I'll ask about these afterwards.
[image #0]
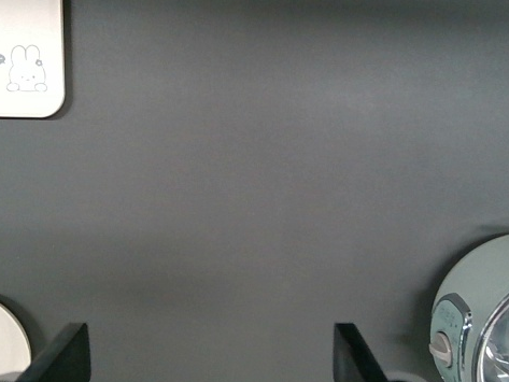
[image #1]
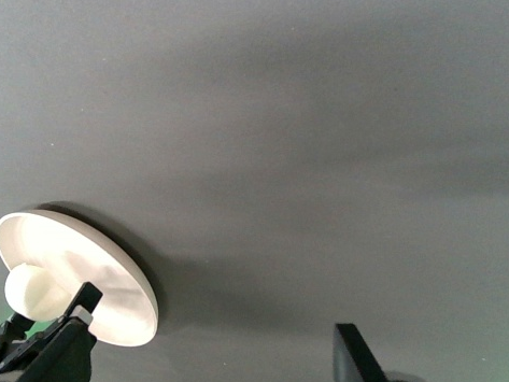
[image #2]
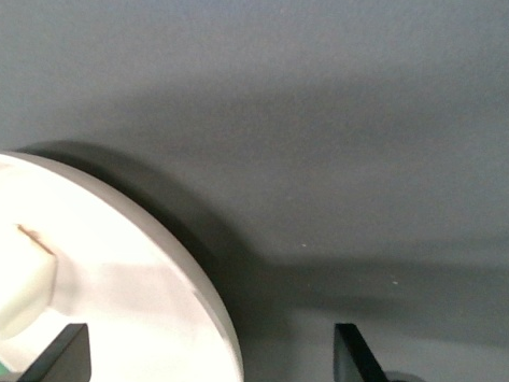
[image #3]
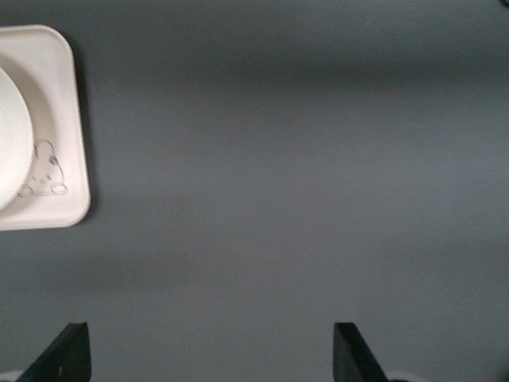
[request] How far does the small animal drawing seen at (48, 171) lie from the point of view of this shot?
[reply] 46.4 cm.
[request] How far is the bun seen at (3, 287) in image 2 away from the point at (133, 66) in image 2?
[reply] 14.3 cm.
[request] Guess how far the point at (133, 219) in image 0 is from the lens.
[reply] 58.1 cm.
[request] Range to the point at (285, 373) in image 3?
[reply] 52.4 cm.
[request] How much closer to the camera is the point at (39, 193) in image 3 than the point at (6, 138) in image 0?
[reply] 10.3 cm.
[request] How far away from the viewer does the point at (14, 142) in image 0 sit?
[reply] 57.2 cm.
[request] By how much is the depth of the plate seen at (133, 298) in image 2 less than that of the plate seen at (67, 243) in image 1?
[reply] 20.2 cm.
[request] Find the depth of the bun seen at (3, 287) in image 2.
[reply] 21.0 cm.
